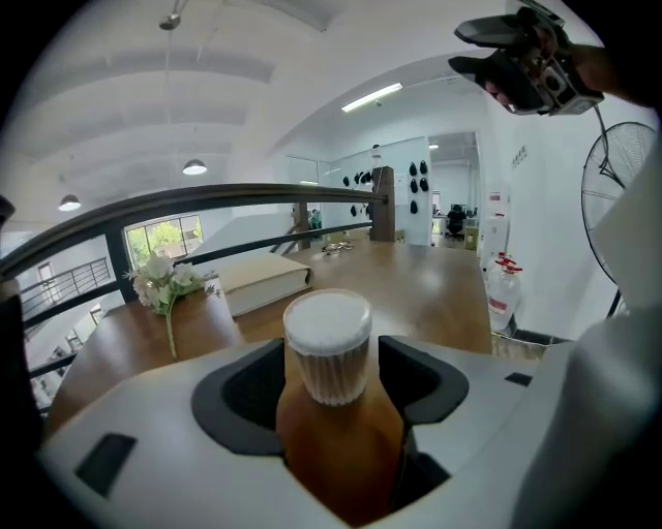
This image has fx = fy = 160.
How far does the spot at (x=357, y=156) sit from the spot at (x=457, y=149), in m? Answer: approximately 3.43 meters
How far does the spot at (x=420, y=329) sit from the spot at (x=453, y=154), in m? Answer: approximately 6.51 meters
How far does the spot at (x=280, y=214) sit from the spot at (x=475, y=235), in m? Answer: approximately 4.64 meters
Which of these is closer to the viewer: the spot at (x=433, y=312) or the spot at (x=457, y=149)? Answer: the spot at (x=433, y=312)
For this image, determine the depth of the spot at (x=453, y=154). [m] Answer: approximately 3.77 meters
What's the camera's distance to the spot at (x=475, y=235), in m? Answer: approximately 3.23 meters
